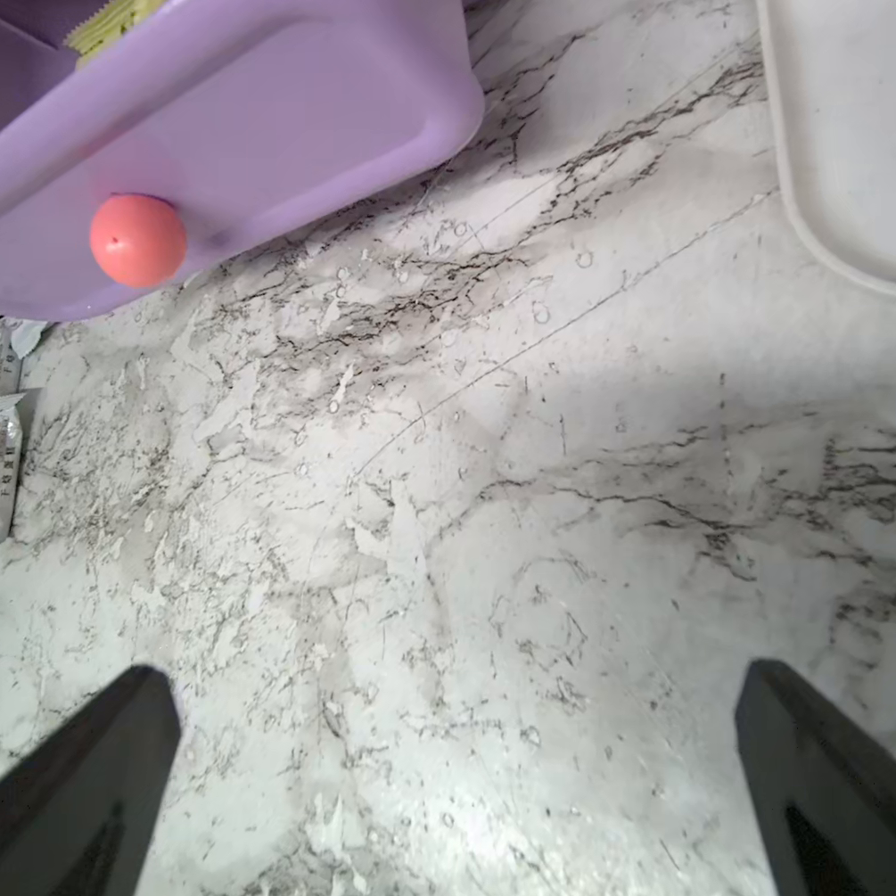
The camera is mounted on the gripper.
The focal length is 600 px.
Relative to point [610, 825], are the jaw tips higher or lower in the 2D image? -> Higher
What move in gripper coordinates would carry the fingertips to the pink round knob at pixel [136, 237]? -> 84 mm left, 45 mm up and 91 mm forward
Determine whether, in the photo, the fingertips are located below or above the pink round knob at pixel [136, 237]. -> Below
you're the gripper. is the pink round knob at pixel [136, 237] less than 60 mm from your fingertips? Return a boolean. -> False
